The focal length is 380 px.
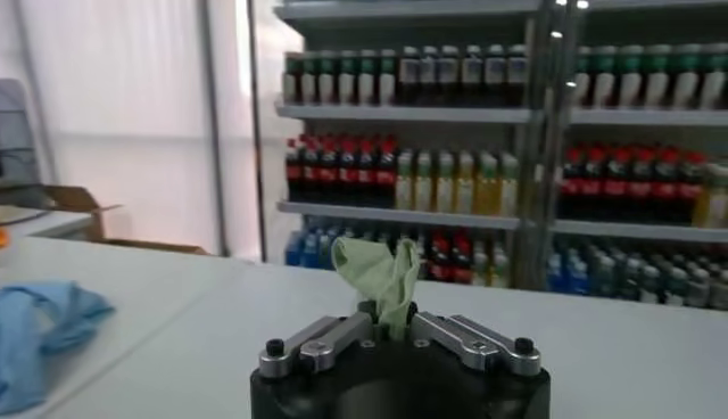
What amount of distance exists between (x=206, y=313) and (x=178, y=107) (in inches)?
75.63

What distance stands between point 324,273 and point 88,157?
2.418 meters

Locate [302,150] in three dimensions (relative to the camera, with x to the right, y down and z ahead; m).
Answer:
(-0.232, -0.240, 1.398)

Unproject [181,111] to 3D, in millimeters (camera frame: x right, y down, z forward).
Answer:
(-1035, -591, 2114)

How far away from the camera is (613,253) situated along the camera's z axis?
132.0 cm

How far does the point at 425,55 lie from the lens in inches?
48.82

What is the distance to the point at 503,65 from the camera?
1203mm

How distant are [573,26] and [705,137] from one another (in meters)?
0.841

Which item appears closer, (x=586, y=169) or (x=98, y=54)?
(x=586, y=169)

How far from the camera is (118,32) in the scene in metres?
2.070

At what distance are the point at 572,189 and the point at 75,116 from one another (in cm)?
273.7

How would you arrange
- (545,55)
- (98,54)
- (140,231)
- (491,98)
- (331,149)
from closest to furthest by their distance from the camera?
(545,55) → (491,98) → (331,149) → (98,54) → (140,231)

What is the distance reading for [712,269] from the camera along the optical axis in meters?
1.224

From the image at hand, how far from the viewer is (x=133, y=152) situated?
7.436ft

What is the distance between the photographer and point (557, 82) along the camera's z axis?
105.4cm

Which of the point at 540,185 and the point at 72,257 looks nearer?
the point at 72,257

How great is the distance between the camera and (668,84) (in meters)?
1.133
